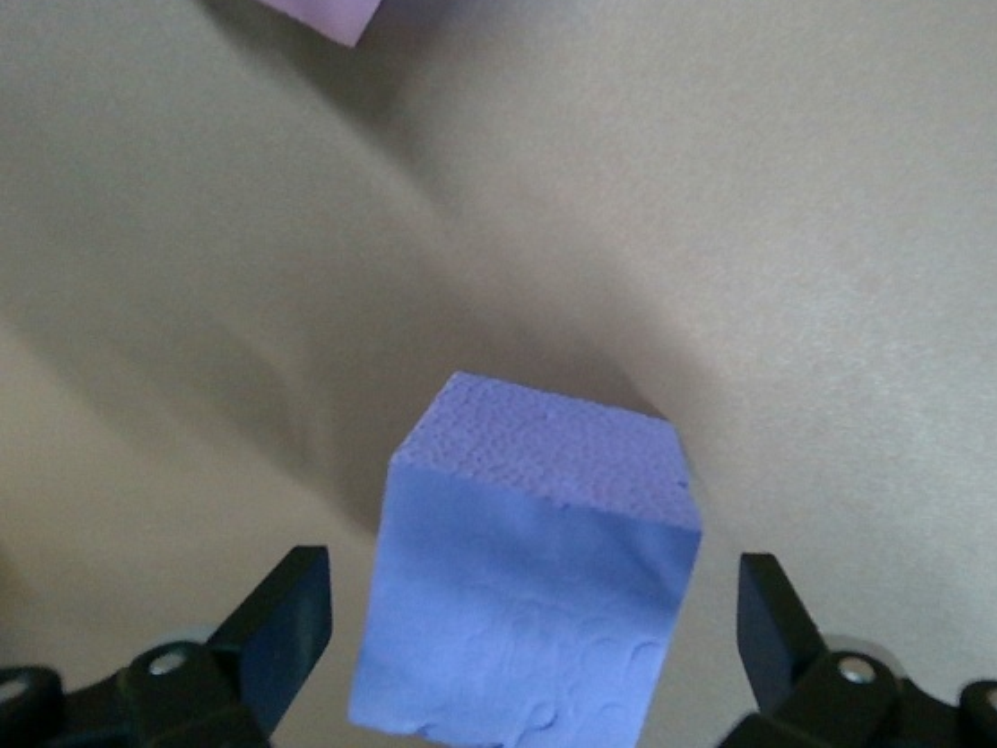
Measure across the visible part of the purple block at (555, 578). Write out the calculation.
Actual size ≈ 5.5 cm
Edge pixels: (378, 542), (678, 604)
Size in pixels = √((678 − 378)² + (604 − 542)²) = 306 px
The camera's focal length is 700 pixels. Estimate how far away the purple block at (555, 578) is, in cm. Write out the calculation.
Depth = focal length × actual size / size in pixels = 700 × 5.5 / 306 = 12.6 cm
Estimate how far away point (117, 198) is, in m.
0.176
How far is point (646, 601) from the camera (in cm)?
12.4
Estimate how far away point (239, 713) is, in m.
0.086
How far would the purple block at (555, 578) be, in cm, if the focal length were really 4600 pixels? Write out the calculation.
Depth = focal length × actual size / size in pixels = 4600 × 5.5 / 306 = 82.7 cm
